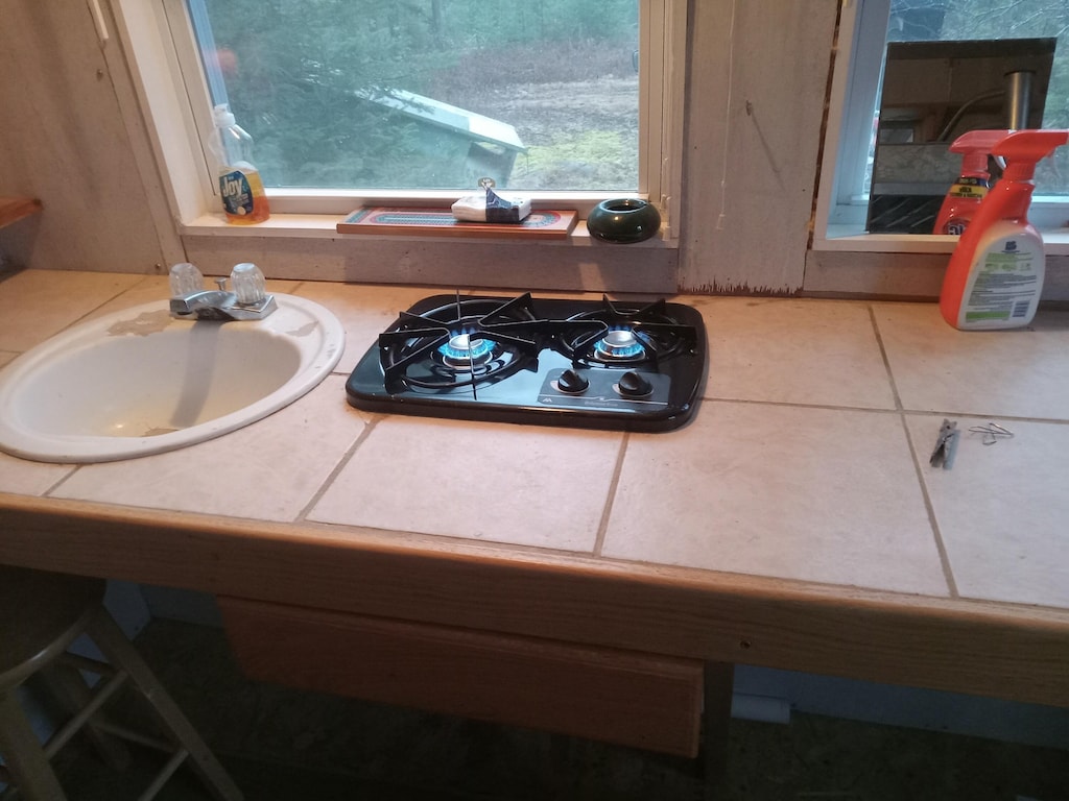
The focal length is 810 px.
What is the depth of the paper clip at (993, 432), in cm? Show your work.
Endpoints: (968, 429), (1013, 436)
Physical size ≈ 5.0 cm
Size in the image = √((1013 − 968)² + (436 − 429)²) = 46 px
Depth = focal length × physical size / size in the image = 810 × 5.0 / 46 = 88.0 cm
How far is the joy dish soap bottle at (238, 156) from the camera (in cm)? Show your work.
Endpoints: (220, 104), (250, 224)
Physical size ≈ 20.5 cm
Size in the image = √((250 − 220)² + (224 − 104)²) = 124 px
Depth = focal length × physical size / size in the image = 810 × 20.5 / 124 = 133.9 cm
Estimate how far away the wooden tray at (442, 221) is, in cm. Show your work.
Endpoints: (340, 220), (576, 224)
Physical size ≈ 36.3 cm
Size in the image = √((576 − 340)² + (224 − 220)²) = 236 px
Depth = focal length × physical size / size in the image = 810 × 36.3 / 236 = 124.6 cm
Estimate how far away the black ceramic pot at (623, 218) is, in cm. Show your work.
Endpoints: (586, 221), (661, 221)
Physical size ≈ 10.3 cm
Size in the image = 661 − 586 = 75 px
Depth = focal length × physical size / size in the image = 810 × 10.3 / 75 = 111.2 cm
